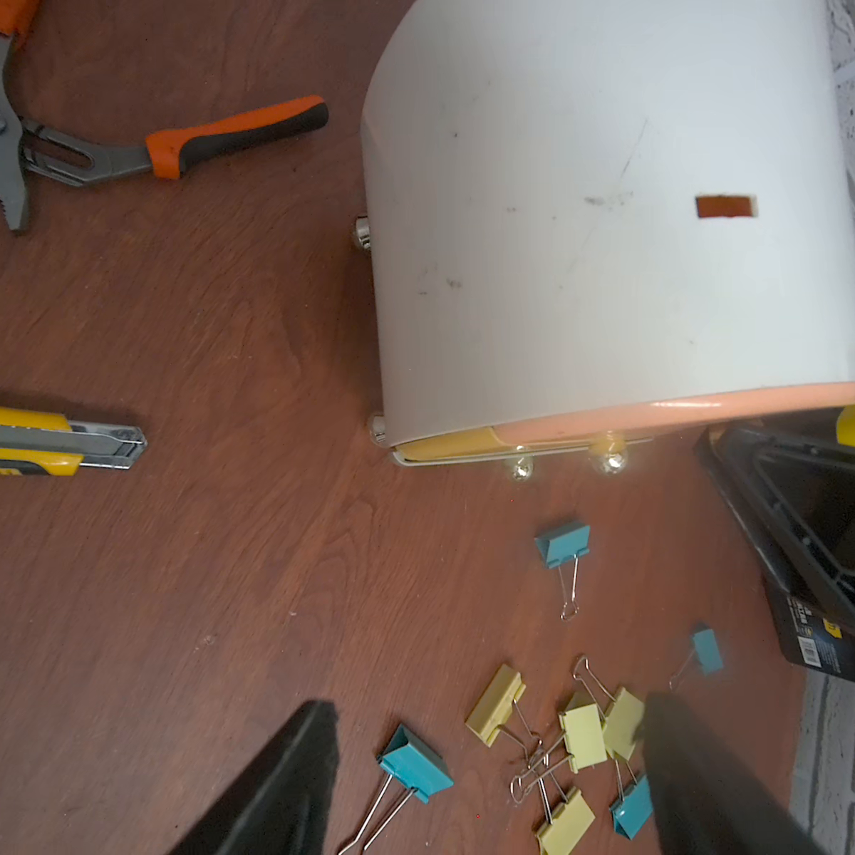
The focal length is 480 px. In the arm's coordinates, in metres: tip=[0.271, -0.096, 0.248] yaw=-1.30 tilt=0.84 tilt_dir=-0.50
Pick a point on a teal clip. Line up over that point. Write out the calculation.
Teal clip: pixel (407, 761)
Going straight down, the gripper lands at: (247, 562)
Error right in the image: about 0.100 m
Error up in the image: about -0.132 m
Image right, in the arm's axes = (cos(yaw), sin(yaw)) = (cos(-1.30), sin(-1.30)) = (0.267, -0.964)
Image up, in the arm's axes = (-sin(yaw), cos(yaw)) = (0.964, 0.267)
Move = error right * image right + error up * image up = 0.100 * (0.267, -0.964) + (-0.132) * (0.964, 0.267) = (-0.101, -0.132) m
Target = tip + move = (0.271, -0.096) + (-0.101, -0.132) = (0.170, -0.228) m
Length of the move = sqrt((-0.101)^2 + (-0.132)^2) = 0.166 m
Lined up to begin with (within 0.02 m)? 0.166 >= 0.02, so no
